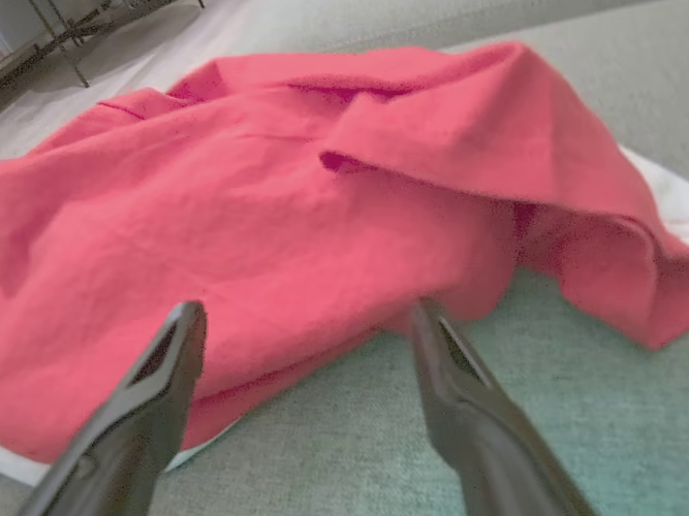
camera depth of the spot at pixel (433, 350) (mm)	94
farther of the spot at pixel (336, 291) and the spot at pixel (474, 406)	spot at pixel (336, 291)
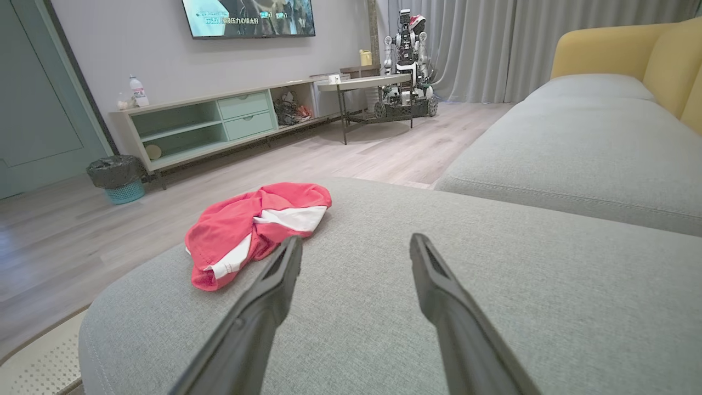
camera depth of the spot at pixel (429, 336) (mm)	213
farther of the spot at pixel (329, 253) and the spot at pixel (181, 151)	spot at pixel (181, 151)
